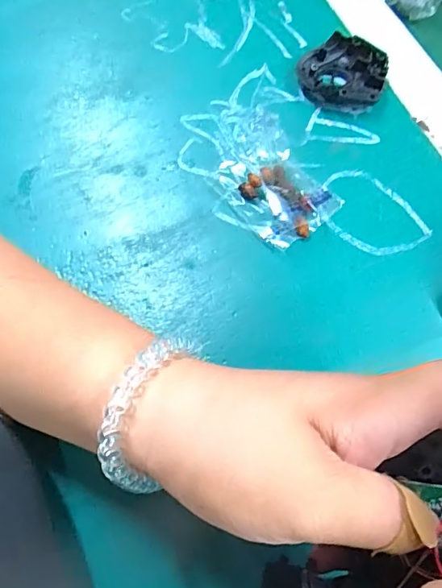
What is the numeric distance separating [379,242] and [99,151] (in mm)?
194

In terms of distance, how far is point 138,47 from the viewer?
353 millimetres

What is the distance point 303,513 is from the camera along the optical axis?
12.7 cm

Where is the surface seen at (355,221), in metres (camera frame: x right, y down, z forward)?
(0.083, -0.045, 0.288)

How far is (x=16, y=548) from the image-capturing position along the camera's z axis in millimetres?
167

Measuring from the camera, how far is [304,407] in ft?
0.460

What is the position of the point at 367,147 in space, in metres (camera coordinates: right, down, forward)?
(0.098, -0.098, 0.310)

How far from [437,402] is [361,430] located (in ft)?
0.089

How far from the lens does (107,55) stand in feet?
1.159

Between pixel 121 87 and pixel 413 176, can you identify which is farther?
pixel 121 87

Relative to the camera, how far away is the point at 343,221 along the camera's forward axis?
288mm

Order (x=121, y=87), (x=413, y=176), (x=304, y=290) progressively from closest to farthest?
(x=304, y=290) → (x=413, y=176) → (x=121, y=87)

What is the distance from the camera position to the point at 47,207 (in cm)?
30.2

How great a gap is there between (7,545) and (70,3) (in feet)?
1.315

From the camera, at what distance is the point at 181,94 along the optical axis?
332mm

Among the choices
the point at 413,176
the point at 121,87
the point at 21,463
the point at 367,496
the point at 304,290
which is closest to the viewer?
the point at 367,496

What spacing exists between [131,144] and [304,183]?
0.398ft

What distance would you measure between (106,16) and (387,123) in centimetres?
23.8

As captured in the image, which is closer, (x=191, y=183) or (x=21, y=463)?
(x=21, y=463)

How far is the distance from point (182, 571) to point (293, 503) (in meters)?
0.115

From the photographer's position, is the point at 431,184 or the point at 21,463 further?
the point at 431,184

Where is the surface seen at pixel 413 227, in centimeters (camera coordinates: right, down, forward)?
(11.8, -4.1, 28.4)

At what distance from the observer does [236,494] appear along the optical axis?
13.1 centimetres
